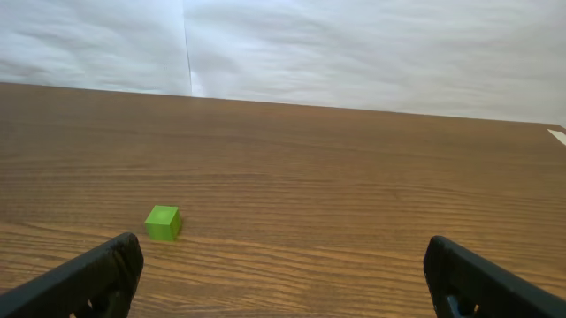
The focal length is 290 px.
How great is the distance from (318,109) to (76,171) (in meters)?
0.443

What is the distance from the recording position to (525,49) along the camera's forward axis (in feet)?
1.773

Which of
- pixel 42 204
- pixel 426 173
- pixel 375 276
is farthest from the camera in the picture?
pixel 426 173

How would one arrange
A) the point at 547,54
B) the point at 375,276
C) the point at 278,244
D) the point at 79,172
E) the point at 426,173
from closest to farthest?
the point at 375,276 < the point at 278,244 < the point at 79,172 < the point at 426,173 < the point at 547,54

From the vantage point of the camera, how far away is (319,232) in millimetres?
330

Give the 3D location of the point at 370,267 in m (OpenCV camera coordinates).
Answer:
(0.090, 0.108, 0.295)

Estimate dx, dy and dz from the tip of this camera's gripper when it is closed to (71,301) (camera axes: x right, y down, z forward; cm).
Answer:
(-5.0, 0.2, -3.2)

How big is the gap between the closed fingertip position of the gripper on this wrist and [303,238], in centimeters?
23.1

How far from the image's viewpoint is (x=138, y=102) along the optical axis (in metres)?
0.603

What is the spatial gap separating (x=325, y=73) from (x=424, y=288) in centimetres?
44.1

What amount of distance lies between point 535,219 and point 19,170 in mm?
690

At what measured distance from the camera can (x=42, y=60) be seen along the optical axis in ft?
2.032

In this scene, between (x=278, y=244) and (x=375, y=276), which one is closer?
(x=375, y=276)

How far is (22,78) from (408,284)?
0.852 metres

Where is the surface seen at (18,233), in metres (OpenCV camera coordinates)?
(-0.281, 0.076, 0.307)

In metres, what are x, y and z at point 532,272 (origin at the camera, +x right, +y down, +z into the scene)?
(0.262, 0.115, 0.300)

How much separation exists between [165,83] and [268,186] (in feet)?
1.280

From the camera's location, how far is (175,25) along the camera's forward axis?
560 mm

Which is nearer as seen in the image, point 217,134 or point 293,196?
point 293,196

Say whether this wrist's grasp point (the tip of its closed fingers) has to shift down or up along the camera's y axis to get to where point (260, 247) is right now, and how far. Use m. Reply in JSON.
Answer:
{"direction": "down", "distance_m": 0.061}

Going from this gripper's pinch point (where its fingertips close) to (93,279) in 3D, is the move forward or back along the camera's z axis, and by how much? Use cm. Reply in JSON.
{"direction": "back", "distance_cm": 2.5}

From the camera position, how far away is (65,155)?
0.432 metres

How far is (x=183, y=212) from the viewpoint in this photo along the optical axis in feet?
1.137

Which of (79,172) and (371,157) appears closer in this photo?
(79,172)

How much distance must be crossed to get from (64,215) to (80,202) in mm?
24

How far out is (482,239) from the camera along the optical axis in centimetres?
33.5

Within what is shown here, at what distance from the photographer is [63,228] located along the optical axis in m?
0.317
